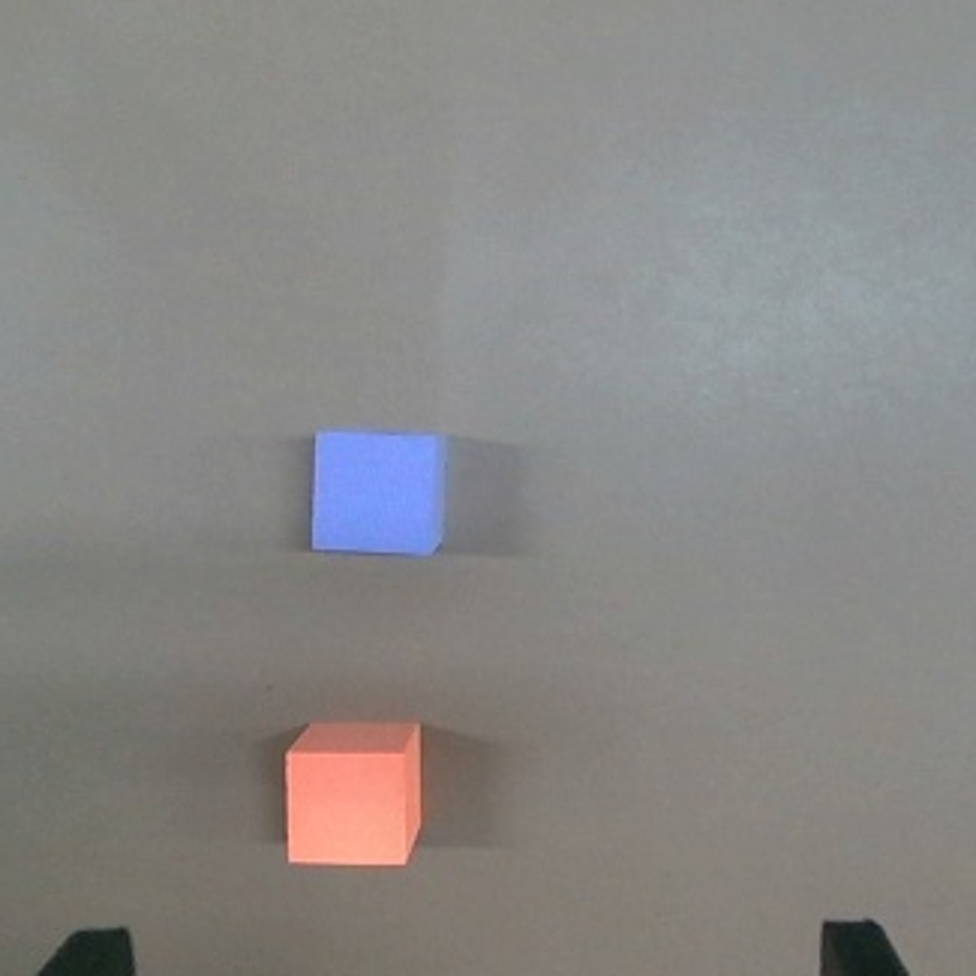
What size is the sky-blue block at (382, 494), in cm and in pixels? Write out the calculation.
Real size ≈ 6.5 cm
Edges: (313, 494), (442, 494)
Size in the image = 442 − 313 = 129 px
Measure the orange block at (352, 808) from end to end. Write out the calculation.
Real size ≈ 7.3 cm
Edges: (352, 725), (352, 863)
Size in the image = 863 − 725 = 138 px
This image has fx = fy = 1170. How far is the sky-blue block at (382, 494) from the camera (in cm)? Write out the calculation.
Distance = focal length × real size ÷ size in the image = 1170 × 6.5 ÷ 129 = 59.0 cm
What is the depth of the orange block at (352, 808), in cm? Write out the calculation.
Distance = focal length × real size ÷ size in the image = 1170 × 7.3 ÷ 138 = 61.9 cm
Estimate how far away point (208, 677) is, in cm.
65.8
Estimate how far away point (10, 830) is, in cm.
67.0
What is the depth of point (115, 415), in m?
0.642
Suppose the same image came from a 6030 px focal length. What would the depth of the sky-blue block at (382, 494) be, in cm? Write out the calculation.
Distance = focal length × real size ÷ size in the image = 6030 × 6.5 ÷ 129 = 303.8 cm
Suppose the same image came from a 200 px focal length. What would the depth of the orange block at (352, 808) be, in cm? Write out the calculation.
Distance = focal length × real size ÷ size in the image = 200 × 7.3 ÷ 138 = 10.6 cm
